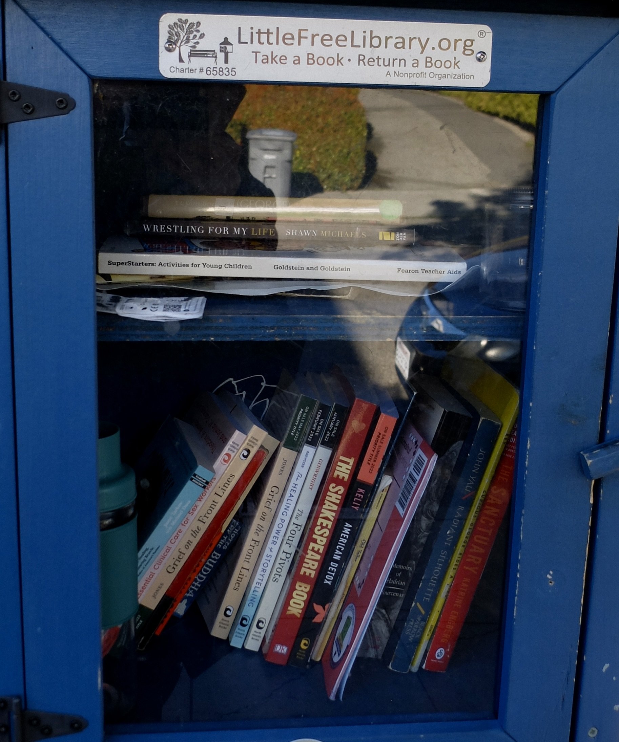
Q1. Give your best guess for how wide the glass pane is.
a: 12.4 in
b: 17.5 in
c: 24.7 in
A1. a

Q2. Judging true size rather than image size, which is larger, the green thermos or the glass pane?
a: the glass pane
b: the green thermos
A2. a

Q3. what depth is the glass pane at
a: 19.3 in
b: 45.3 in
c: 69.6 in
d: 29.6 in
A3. d

